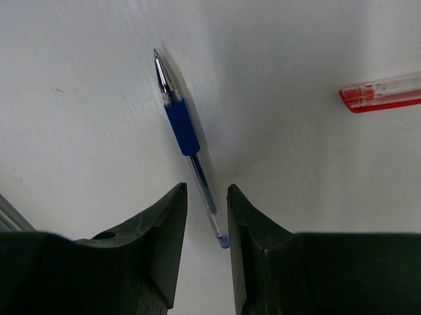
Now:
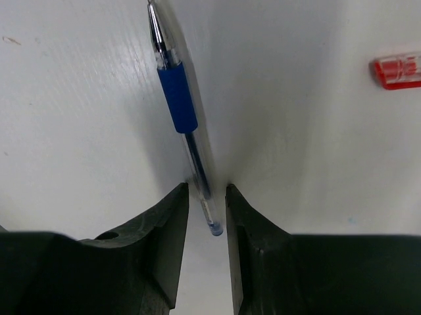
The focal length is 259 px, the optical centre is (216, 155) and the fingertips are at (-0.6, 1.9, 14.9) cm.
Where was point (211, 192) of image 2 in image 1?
[216, 206]
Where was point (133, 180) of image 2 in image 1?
[150, 196]
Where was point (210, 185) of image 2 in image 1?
[215, 199]
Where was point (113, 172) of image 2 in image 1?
[133, 189]
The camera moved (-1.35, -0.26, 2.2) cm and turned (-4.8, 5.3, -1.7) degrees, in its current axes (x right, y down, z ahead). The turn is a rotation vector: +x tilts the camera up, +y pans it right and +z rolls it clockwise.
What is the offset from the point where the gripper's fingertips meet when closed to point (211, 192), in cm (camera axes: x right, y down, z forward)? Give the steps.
Match in image 1: (216, 206)
Lens distortion: small
With the camera's turn undone = (216, 206) rotated by (4.8, -5.3, 1.7) degrees = (191, 184)
Parallax in x = 191 - 211 = -20 px
Pixels from centre = 191 - 216 = -25 px
Depth = (focal length * move right - pixels from centre * move ahead) / parallax = (259 * (-1.35) - (-25) * 2.2) / (-20) = (-349.65 - (-55)) / (-20) = -294.65 / (-20) = 14.7 cm
Right of the camera = (x - centre x) * depth / focal length = (211 - 216) * 14.7 / 259 = -0.3 cm
Down from the camera = (y - centre y) * depth / focal length = (192 - 155) * 14.7 / 259 = 2.1 cm
Offset = (right, down, depth) - fingertips = (-0.3, 2.1, 14.7) - (-0.6, 1.9, 14.9) = (0.3, 0.2, -0.2) cm
Between the fingers? yes
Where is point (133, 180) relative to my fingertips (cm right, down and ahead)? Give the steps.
Match in image 1: (150, 196)
Lens distortion: small
With the camera's turn undone = (150, 196) rotated by (4.8, -5.3, 1.7) degrees = (124, 172)
Parallax in x = 124 - 133 = -9 px, too small to triangulate
Depth: about 14.9 cm
Right of the camera = (x - centre x) * depth / focal length = (133 - 216) * 14.9 / 259 = -4.8 cm
Down from the camera = (y - centre y) * depth / focal length = (180 - 155) * 14.9 / 259 = 1.4 cm
Offset = (right, down, depth) - fingertips = (-4.8, 1.4, 14.9) - (-0.6, 1.9, 14.9) = (-4.2, -0.5, 0.0) cm
Between the fingers? maybe
